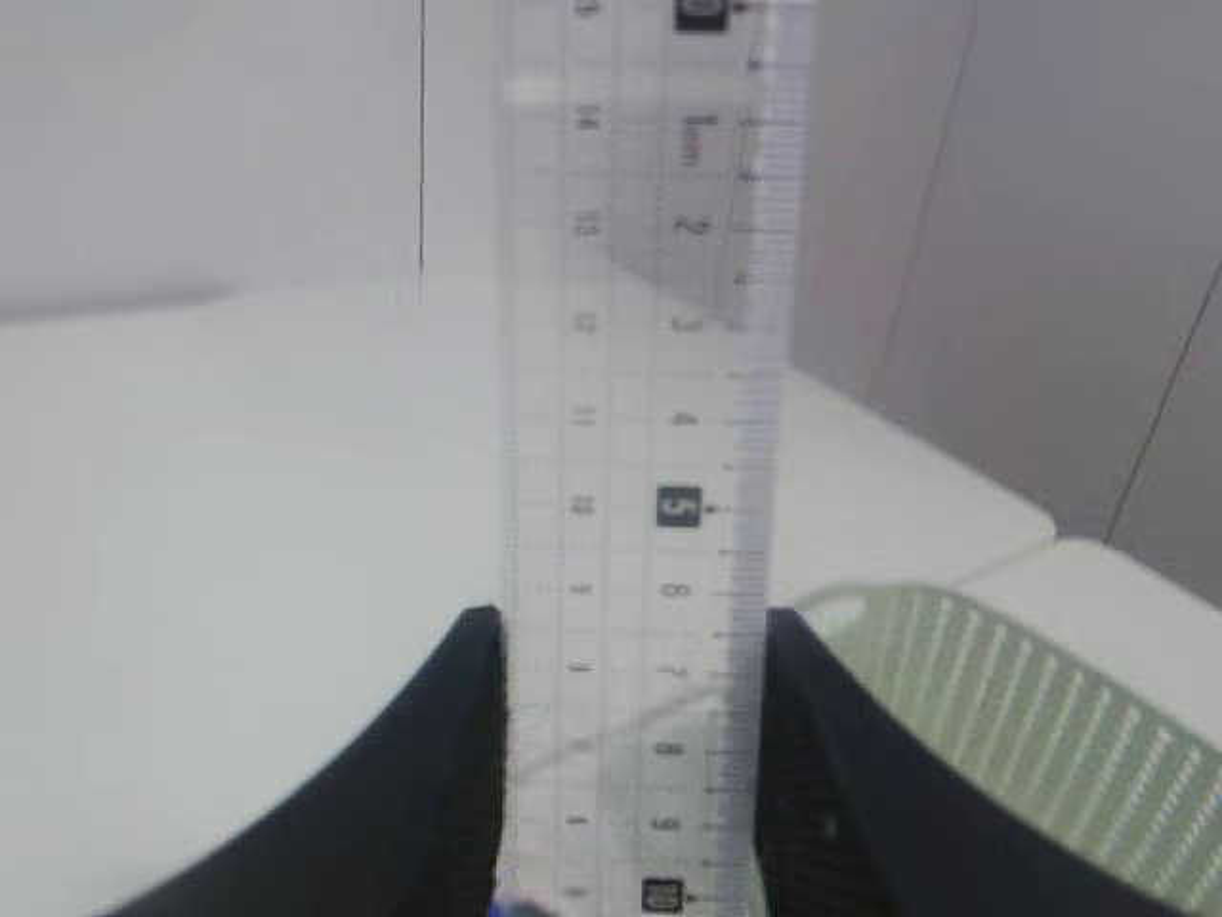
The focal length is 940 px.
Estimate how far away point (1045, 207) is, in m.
1.11
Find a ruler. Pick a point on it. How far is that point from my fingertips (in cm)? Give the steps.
Where the fingertips would meet: pixel (629, 676), depth ≈ 12.0 cm
Ruler: pixel (640, 383), depth ≈ 10.2 cm
Forward = object depth − fingertip depth = 10.2 − 12.0 = -1.8 cm
Right of the fingertips ≈ 0.1 cm
Down from the fingertips ≈ -3.7 cm
Distance = √(forward² + right² + down²) = √((-1.8)² + 0.1² + (-3.7)²) = 4.1 cm
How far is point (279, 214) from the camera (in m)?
0.84
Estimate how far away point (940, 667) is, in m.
0.41
